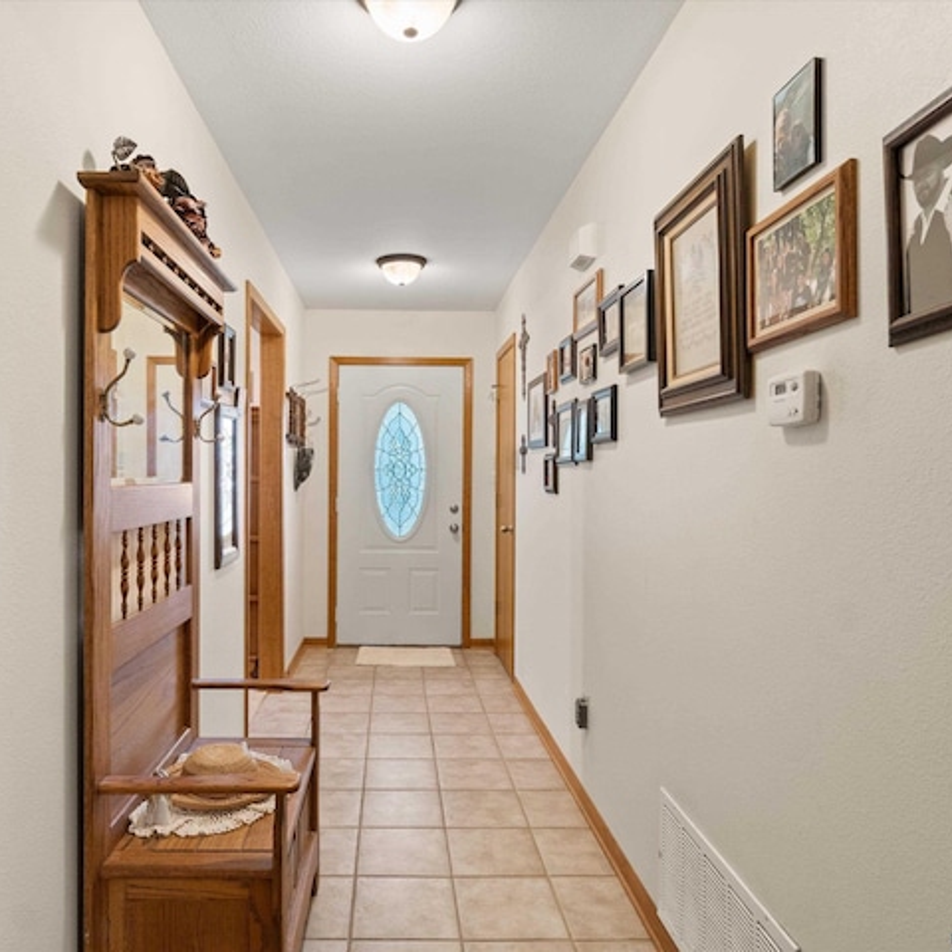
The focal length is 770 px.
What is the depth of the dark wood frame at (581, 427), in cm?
291.1
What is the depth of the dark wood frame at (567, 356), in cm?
326.2
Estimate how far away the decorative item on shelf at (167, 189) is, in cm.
183.9
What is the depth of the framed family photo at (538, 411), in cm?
396.7
